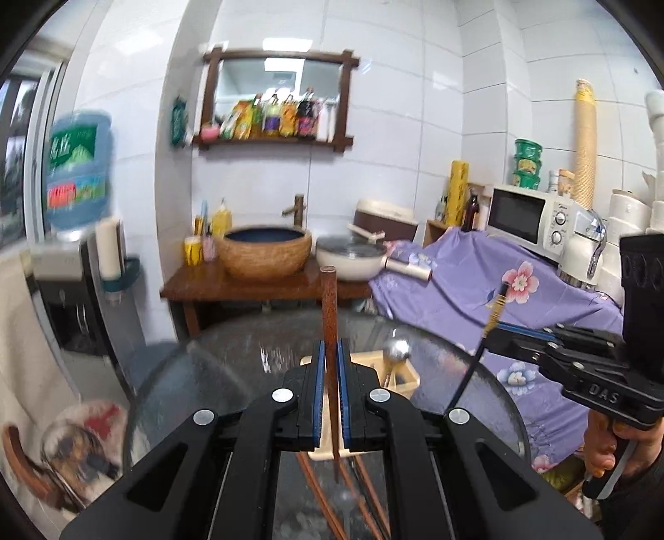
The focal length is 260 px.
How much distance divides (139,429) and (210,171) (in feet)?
3.706

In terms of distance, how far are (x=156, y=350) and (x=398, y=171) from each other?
4.729 feet

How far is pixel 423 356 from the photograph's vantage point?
57.4 centimetres

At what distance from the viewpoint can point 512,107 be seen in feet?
2.788

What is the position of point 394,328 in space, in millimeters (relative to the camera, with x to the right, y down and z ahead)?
(176, 163, 693)

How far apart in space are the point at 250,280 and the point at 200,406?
0.582 m

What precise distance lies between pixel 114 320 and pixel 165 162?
0.612 m

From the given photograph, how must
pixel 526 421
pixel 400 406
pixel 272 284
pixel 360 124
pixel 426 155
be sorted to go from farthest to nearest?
pixel 426 155 > pixel 360 124 > pixel 272 284 > pixel 526 421 > pixel 400 406

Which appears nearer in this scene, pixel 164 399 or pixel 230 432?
pixel 230 432

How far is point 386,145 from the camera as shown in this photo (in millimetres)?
1209

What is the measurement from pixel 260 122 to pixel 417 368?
1.132 meters

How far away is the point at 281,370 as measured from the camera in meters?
0.500

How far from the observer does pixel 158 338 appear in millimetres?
894

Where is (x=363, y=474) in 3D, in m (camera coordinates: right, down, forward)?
(0.046, 0.295, 0.281)

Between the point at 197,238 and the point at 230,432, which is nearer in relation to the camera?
the point at 230,432

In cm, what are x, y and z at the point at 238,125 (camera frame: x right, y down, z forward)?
(-41.6, -65.0, 96.4)

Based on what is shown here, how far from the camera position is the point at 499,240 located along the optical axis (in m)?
0.943

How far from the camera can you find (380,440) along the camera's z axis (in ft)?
0.204

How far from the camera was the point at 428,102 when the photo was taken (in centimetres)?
114.9

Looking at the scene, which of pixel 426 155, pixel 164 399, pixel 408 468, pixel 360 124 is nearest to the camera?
pixel 408 468

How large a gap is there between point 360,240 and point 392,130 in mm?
655

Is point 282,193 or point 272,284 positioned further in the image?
point 282,193

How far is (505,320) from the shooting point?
0.725 meters
